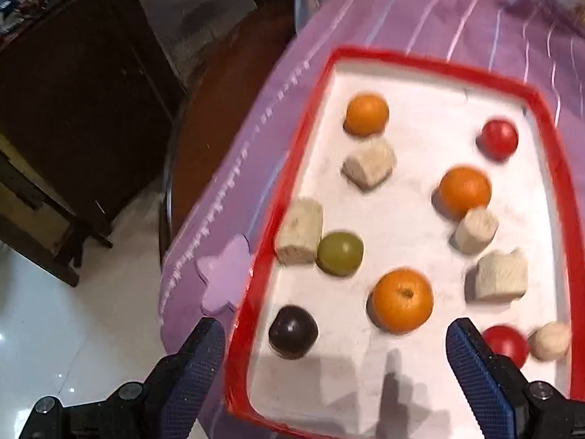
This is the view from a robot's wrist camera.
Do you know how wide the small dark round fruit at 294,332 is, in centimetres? 2.6 cm.
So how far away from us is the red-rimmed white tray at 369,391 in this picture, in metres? 0.173 m.
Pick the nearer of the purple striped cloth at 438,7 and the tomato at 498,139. The tomato.
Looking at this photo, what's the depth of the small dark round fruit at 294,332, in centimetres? 17.2 cm.
